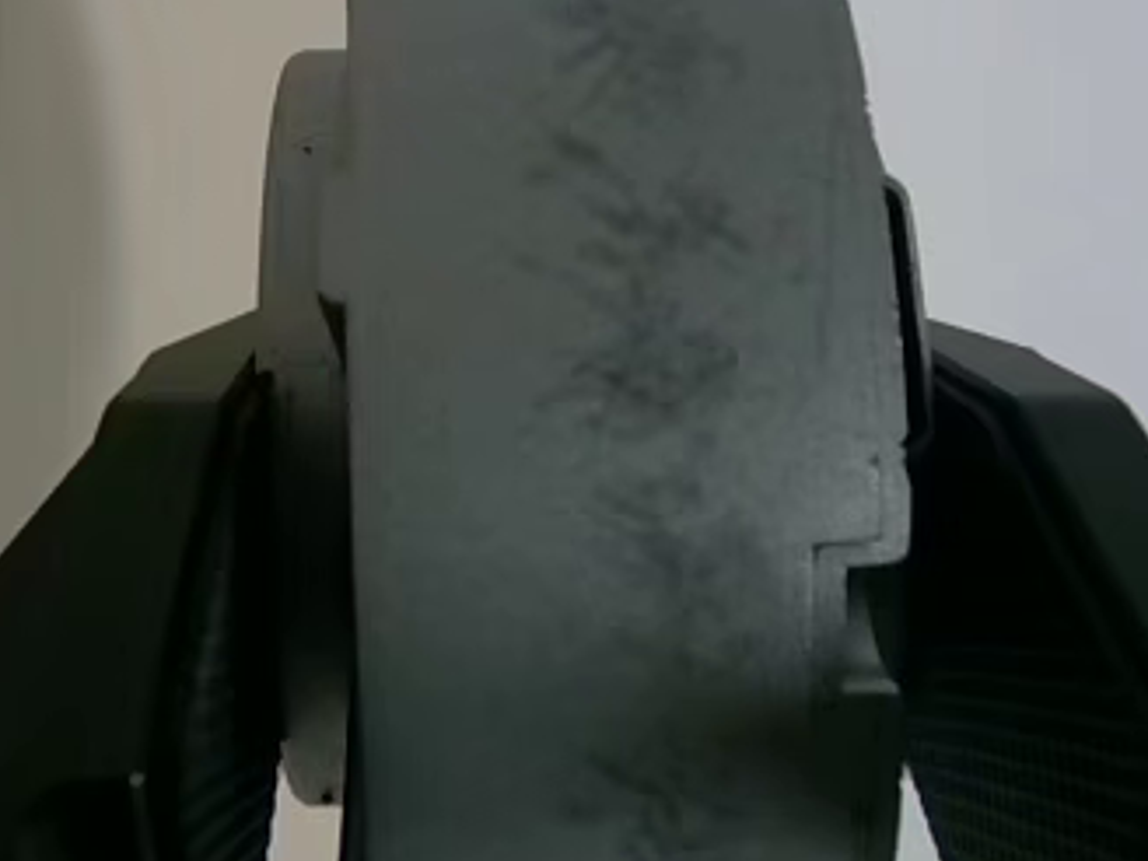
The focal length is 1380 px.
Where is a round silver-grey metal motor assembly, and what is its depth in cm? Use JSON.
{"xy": [586, 313], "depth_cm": 7.0}
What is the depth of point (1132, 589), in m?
0.064
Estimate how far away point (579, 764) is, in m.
0.069
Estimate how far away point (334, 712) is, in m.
0.084
